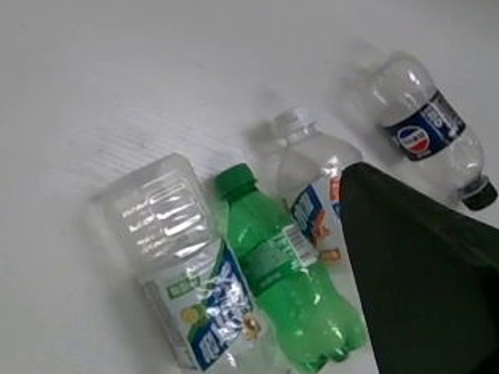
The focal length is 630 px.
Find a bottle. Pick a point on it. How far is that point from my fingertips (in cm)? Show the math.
Where the fingertips would meet: at (149, 174), depth: about 14.9 cm
Bottle: at (317, 322), depth: about 43.6 cm
Forward = object depth - fingertip depth = 43.6 - 14.9 = 28.7 cm
Right of the fingertips: about 10.6 cm
Down from the fingertips: about 13.5 cm
Total distance = sqrt(forward^2 + right^2 + down^2) = sqrt(28.7^2 + 10.6^2 + 13.5^2) = 33.4 cm
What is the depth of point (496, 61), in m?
0.645
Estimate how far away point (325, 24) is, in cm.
58.6
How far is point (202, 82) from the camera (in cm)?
52.7
